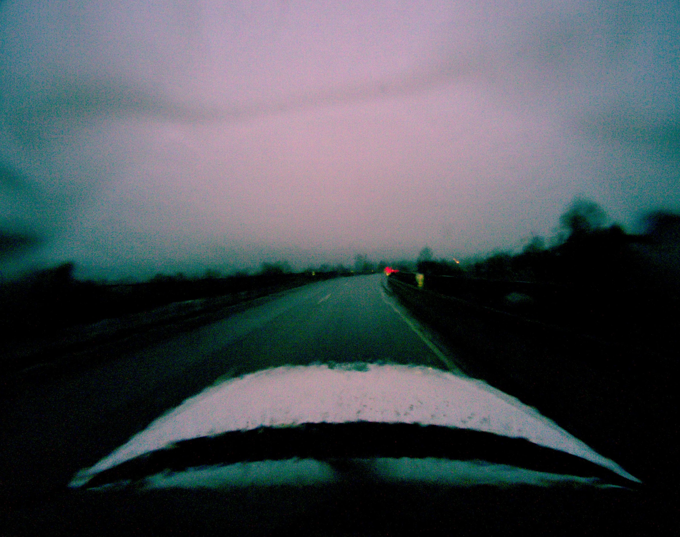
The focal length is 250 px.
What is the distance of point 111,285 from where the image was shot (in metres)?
7.64

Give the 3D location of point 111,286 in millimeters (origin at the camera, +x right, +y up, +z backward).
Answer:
(-7065, -580, -7702)

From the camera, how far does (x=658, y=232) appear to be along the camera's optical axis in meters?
3.27

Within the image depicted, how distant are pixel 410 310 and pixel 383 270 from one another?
65.9ft

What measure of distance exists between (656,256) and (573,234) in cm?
2318

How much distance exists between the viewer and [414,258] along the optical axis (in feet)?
34.4

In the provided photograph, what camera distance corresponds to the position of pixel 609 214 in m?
19.8

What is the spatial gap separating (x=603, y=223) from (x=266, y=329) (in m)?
26.7

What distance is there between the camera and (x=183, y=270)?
375 inches

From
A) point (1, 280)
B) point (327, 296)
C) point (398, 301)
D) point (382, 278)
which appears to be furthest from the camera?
point (382, 278)

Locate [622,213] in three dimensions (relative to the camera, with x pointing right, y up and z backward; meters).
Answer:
(24.50, 4.63, -22.44)

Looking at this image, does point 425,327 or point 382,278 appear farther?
point 382,278

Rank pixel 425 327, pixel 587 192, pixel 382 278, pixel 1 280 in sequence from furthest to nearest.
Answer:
pixel 382 278
pixel 587 192
pixel 425 327
pixel 1 280

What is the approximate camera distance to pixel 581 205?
20546 millimetres

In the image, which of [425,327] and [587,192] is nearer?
[425,327]

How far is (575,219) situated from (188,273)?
28026mm

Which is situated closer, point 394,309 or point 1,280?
point 1,280

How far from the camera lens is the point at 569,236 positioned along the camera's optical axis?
69.5ft

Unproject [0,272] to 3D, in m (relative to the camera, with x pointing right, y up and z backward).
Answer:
(-7.22, -0.12, -5.35)

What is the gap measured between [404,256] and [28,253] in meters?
32.2

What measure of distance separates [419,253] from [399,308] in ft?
8.13

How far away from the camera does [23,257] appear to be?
865 inches

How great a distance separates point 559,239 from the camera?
21.4 meters
